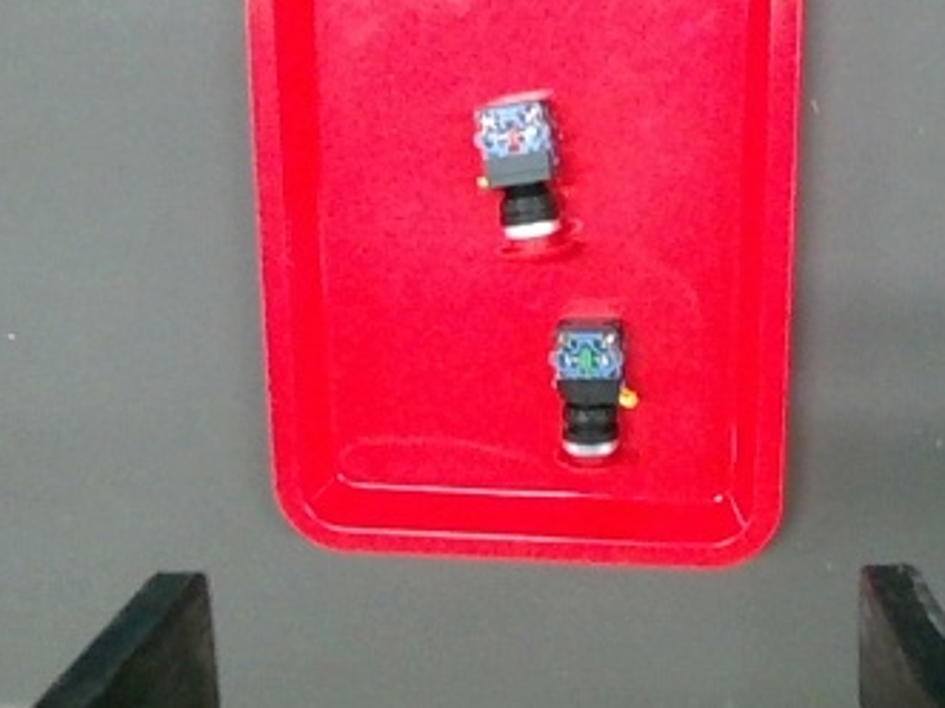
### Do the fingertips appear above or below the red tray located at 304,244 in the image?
The fingertips appear below the red tray located at 304,244 in the image.

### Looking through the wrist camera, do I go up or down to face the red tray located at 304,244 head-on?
In the picture, up.

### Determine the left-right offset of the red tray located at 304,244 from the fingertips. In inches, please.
Best guess: 5.8 inches to the left.

